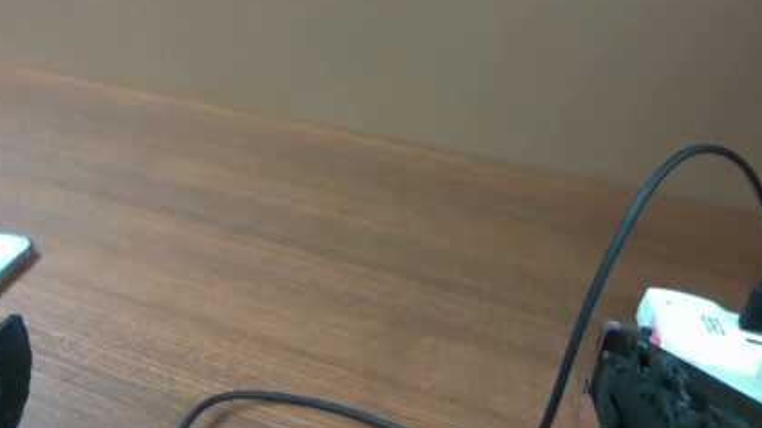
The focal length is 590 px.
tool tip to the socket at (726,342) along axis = 16 centimetres
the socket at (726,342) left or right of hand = right
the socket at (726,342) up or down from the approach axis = down
